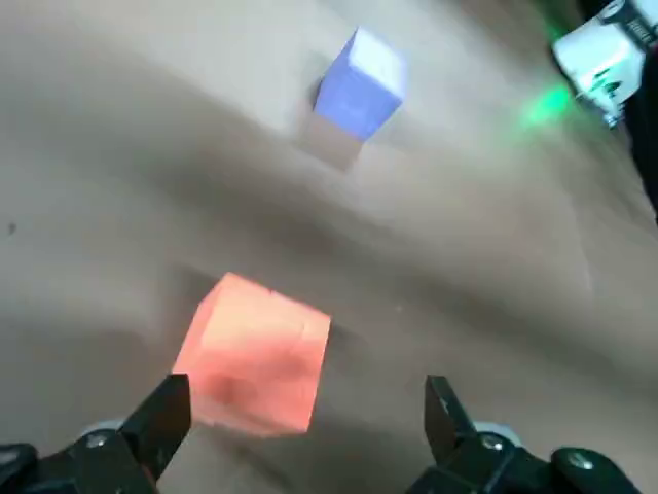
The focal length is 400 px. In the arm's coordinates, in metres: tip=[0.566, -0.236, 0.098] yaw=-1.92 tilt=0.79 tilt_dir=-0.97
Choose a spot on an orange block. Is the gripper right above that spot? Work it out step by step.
Orange block: pixel (257, 349)
Where the gripper would land: (271, 395)
Gap right in the picture ≈ -0.009 m
Gap up in the picture ≈ 0.021 m
Picture right, in the arm's axes = (cos(yaw), sin(yaw)) = (cos(-1.92), sin(-1.92)) = (-0.342, -0.940)
Picture up, in the arm's axes = (-sin(yaw), cos(yaw)) = (0.940, -0.342)
Move = gap right × picture right + gap up × picture up = -0.009 × (-0.342, -0.940) + 0.021 × (0.940, -0.342) = (0.023, 0.001) m
New position = tip + move = (0.566, -0.236) + (0.023, 0.001) = (0.589, -0.235) m
Distance to move = √(0.023² + 0.001²) = 0.023 m
Lined up (within 0.02 m)? 0.023 ≥ 0.02, so no
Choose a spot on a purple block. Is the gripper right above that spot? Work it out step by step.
Purple block: pixel (361, 84)
Where the gripper would land: (271, 395)
Gap right in the picture ≈ 0.060 m
Gap up in the picture ≈ 0.253 m
Picture right, in the arm's axes = (cos(yaw), sin(yaw)) = (cos(-1.92), sin(-1.92)) = (-0.342, -0.940)
Picture up, in the arm's axes = (-sin(yaw), cos(yaw)) = (0.940, -0.342)
Move = gap right × picture right + gap up × picture up = 0.060 × (-0.342, -0.940) + 0.253 × (0.940, -0.342) = (0.217, -0.143) m
New position = tip + move = (0.566, -0.236) + (0.217, -0.143) = (0.783, -0.379) m
Distance to move = √(0.217² + (-0.143)²) = 0.260 m
Lined up (within 0.02 m)? 0.260 ≥ 0.02, so no
